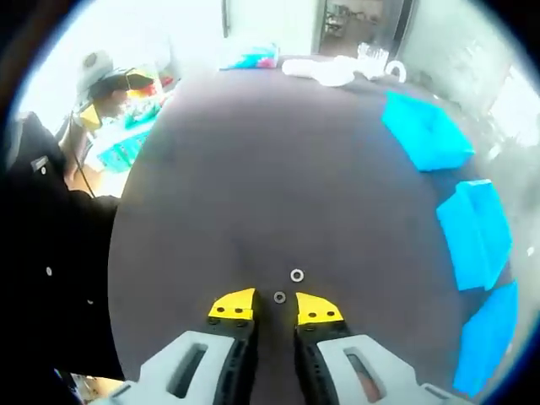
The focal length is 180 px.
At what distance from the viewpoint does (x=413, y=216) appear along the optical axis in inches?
5.90

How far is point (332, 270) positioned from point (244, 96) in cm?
26.2

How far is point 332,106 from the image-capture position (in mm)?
227

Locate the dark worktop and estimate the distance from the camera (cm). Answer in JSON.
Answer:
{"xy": [253, 169], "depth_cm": 16.8}

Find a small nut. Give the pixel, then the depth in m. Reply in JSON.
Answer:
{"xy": [279, 297], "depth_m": 0.118}

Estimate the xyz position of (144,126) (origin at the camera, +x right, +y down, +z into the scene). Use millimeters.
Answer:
(-917, -553, 863)

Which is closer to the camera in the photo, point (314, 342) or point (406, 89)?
point (314, 342)

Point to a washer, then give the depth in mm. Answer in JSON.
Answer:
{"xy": [297, 275], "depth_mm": 126}

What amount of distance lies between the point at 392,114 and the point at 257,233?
0.805 ft

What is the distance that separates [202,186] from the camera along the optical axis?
0.16 metres

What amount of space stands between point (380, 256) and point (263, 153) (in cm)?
14.9

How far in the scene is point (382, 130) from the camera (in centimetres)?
21.0

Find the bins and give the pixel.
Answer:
(426,131)

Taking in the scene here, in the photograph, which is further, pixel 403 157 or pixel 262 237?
pixel 403 157

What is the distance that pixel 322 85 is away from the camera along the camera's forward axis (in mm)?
262

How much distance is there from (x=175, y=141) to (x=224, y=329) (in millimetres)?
216

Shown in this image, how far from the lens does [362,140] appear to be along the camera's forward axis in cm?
19.5

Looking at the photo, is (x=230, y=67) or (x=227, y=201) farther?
(x=230, y=67)

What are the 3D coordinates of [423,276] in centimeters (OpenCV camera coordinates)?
(13.8, 6.6, 12.1)

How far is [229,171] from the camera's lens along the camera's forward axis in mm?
166

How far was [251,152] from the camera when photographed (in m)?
0.18
